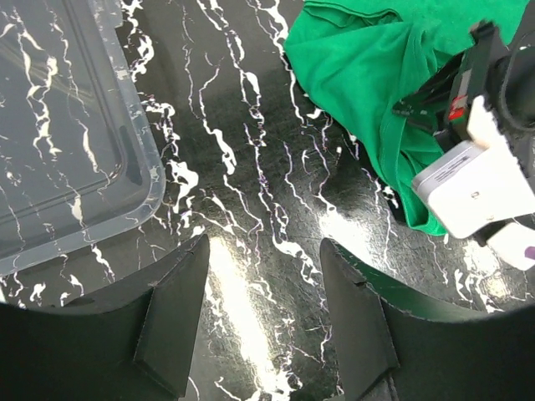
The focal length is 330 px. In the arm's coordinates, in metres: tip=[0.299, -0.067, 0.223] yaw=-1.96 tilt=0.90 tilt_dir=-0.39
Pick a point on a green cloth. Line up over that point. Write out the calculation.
Green cloth: at (359, 54)
Going straight down, the gripper lands at: (264, 228)
Gap right in the image ≈ 0.091 m
Gap up in the image ≈ 0.173 m
Image right, in the arm's axes = (cos(yaw), sin(yaw)) = (cos(-1.96), sin(-1.96)) = (-0.379, -0.925)
Image up, in the arm's axes = (-sin(yaw), cos(yaw)) = (0.925, -0.379)
Move = gap right * image right + gap up * image up = 0.091 * (-0.379, -0.925) + 0.173 * (0.925, -0.379) = (0.126, -0.150) m
New position = tip + move = (0.299, -0.067) + (0.126, -0.150) = (0.425, -0.217) m
Length of the move = sqrt(0.126^2 + (-0.150)^2) = 0.196 m
Already lined up (within 0.02 m)? 0.196 >= 0.02, so no
